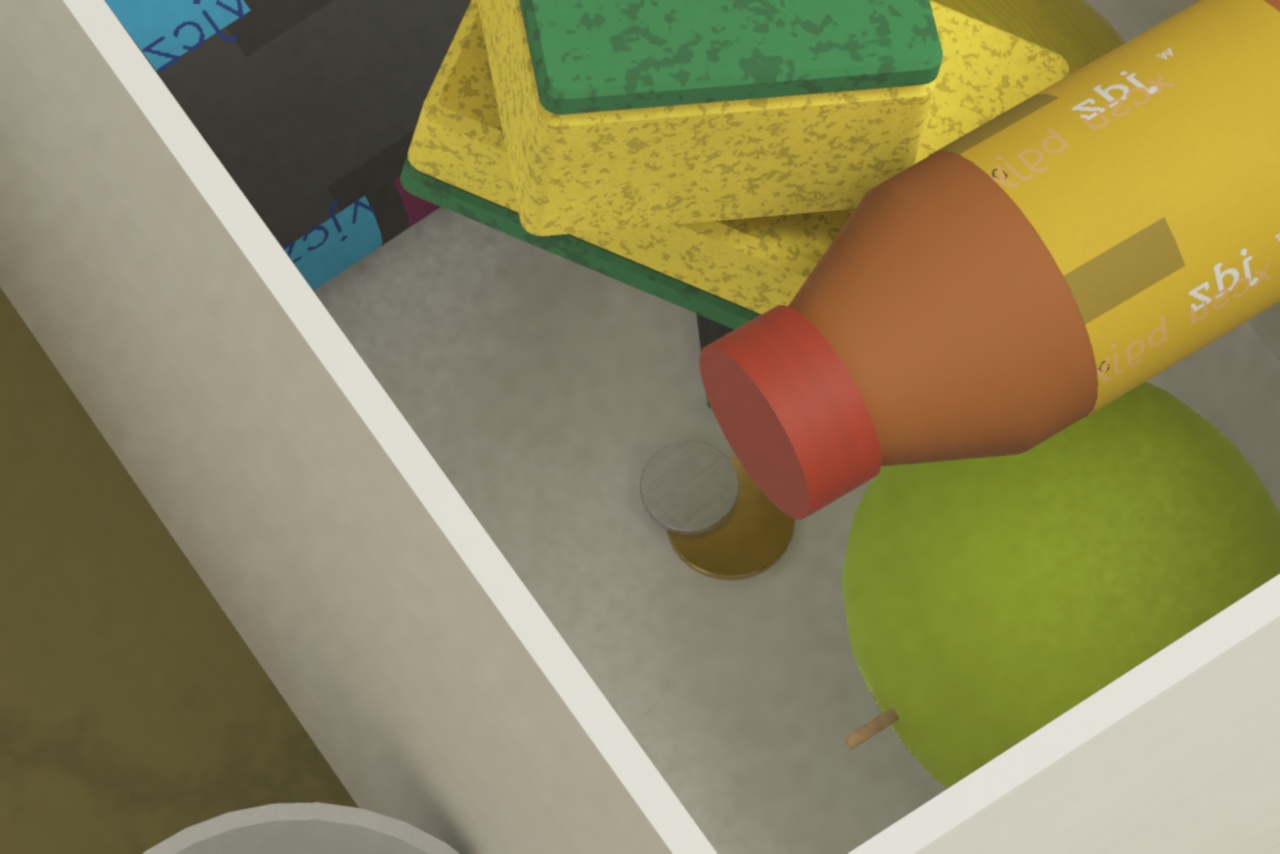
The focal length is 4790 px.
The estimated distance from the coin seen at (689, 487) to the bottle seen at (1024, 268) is 0.204 meters.
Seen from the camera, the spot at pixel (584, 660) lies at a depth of 0.896 meters.
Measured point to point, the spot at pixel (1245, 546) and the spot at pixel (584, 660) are 0.136 meters apart.
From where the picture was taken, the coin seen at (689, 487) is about 0.907 meters away.
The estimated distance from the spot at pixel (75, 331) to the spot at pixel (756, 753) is 0.148 meters.
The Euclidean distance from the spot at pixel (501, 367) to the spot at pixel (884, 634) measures 0.120 meters.
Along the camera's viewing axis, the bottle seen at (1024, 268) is 0.711 meters out.
